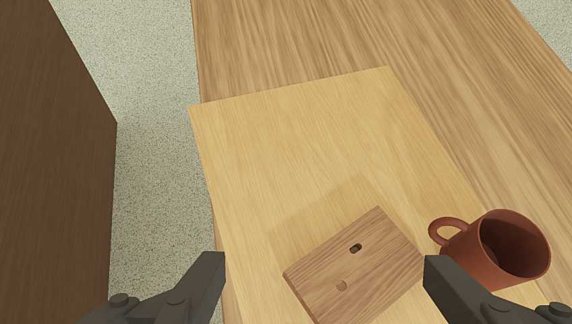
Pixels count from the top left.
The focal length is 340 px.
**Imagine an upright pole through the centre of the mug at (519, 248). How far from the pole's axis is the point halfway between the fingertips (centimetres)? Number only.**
24.0

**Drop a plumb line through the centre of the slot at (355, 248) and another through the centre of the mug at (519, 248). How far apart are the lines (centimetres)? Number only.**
14.3

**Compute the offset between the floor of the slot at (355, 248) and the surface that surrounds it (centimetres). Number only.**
1.5

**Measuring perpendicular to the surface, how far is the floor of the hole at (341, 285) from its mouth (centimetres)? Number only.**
0.3

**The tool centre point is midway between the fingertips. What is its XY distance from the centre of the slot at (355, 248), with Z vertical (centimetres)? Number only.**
12.1

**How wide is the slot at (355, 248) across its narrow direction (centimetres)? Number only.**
0.8

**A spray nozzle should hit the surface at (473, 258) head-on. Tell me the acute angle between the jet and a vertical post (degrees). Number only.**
90

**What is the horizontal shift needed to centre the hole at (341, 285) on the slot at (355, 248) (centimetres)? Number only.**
4.6

